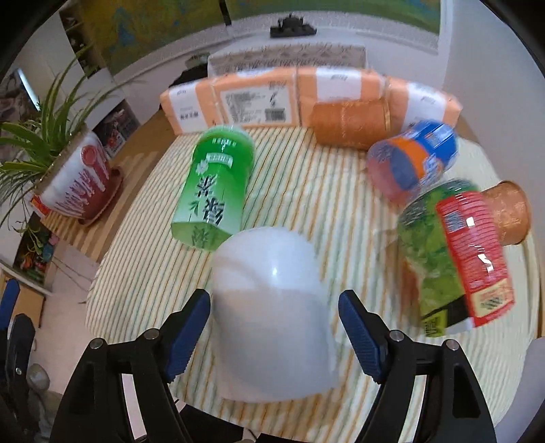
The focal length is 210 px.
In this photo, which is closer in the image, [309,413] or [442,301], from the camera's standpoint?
[442,301]

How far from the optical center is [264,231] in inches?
4.83

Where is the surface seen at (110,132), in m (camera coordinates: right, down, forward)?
(-1.723, -1.103, 1.517)

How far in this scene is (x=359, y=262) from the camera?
17.3cm

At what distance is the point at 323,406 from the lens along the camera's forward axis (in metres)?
0.121

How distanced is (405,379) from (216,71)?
1155 millimetres

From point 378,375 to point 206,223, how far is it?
0.458ft

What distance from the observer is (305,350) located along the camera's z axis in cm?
9.3

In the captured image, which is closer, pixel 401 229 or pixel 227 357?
pixel 227 357

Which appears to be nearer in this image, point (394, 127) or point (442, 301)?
point (442, 301)

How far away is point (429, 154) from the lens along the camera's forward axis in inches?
5.76

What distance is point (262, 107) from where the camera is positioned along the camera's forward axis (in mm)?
251

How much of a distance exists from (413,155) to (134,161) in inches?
19.05

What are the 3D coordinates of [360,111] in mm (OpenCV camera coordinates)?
(96, -136, 187)

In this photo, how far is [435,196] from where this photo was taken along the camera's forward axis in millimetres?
106

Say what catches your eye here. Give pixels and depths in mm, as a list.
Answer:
- striped tablecloth [307,191]: 217 mm
- green bottle [215,184]: 162 mm
- white cup [273,307]: 100 mm

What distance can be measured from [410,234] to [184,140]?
349 mm

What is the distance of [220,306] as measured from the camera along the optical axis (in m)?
0.109
